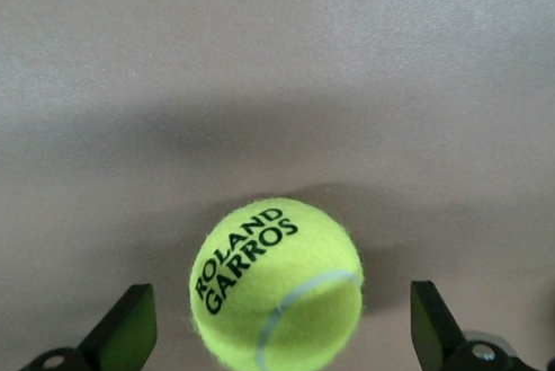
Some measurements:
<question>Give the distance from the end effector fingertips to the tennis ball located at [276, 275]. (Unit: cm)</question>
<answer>Straight-line range from the fingertips to the tennis ball located at [276, 275]: 2.5 cm.</answer>
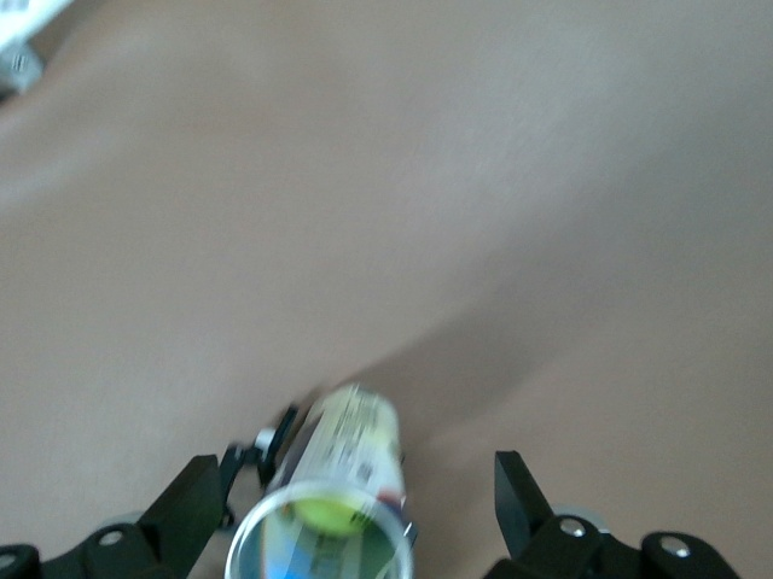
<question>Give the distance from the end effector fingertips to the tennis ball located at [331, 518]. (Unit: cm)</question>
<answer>Straight-line range from the fingertips to the tennis ball located at [331, 518]: 11.0 cm.</answer>
